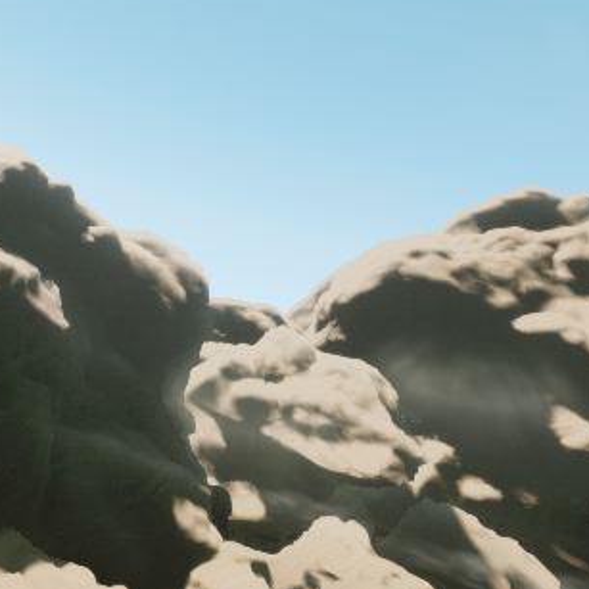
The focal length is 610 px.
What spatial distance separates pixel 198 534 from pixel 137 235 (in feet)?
129

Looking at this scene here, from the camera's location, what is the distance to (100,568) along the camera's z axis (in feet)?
136

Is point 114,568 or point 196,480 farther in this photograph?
point 196,480

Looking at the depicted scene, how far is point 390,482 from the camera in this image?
259ft

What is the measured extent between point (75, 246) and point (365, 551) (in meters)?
43.8

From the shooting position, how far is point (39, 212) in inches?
2312

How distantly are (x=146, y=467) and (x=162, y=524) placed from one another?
17.3 ft

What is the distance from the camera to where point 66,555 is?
4025 cm

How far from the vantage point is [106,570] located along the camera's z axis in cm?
4164

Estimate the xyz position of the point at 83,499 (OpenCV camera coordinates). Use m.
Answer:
(-15.83, 15.34, 43.28)

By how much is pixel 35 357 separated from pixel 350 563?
38.7m

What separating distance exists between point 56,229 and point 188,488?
94.7 feet

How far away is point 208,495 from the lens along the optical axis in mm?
51272

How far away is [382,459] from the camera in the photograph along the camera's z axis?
80465 mm

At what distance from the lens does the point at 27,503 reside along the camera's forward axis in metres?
39.8

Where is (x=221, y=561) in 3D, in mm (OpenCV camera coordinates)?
(-5797, 20352, 45716)

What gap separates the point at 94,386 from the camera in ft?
177

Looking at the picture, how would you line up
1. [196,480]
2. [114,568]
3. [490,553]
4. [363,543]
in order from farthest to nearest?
[490,553], [363,543], [196,480], [114,568]

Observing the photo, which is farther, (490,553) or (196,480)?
(490,553)

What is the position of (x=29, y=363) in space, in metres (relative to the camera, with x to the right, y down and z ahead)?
(-21.40, 5.63, 46.41)

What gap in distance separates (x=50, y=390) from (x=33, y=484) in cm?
878

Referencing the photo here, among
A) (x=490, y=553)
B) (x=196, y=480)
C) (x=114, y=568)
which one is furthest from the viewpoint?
(x=490, y=553)
